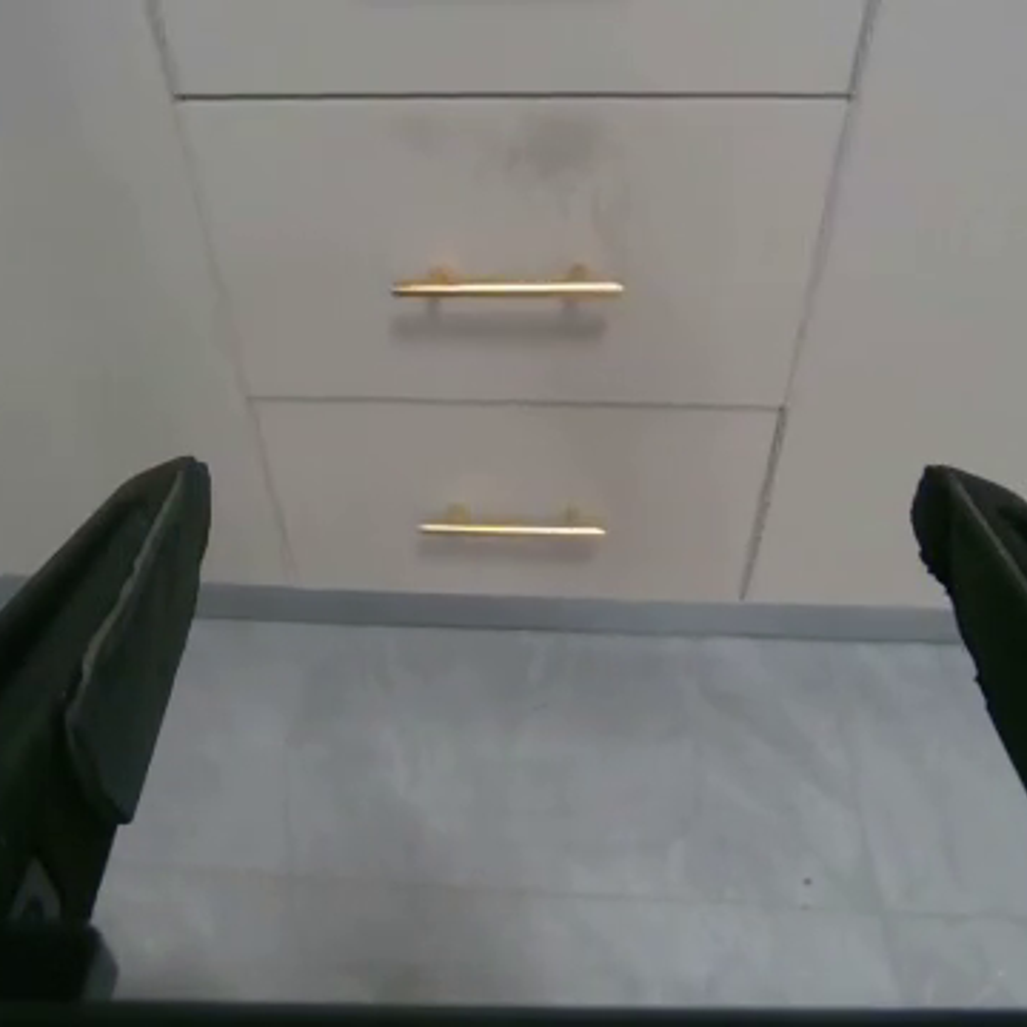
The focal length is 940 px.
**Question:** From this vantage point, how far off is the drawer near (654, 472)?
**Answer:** The drawer near (654, 472) sits about 31.1 inches away.

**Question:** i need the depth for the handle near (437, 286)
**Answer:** Estimated at 25.8 inches.

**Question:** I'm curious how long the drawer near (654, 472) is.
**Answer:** Estimated 16.4 inches.

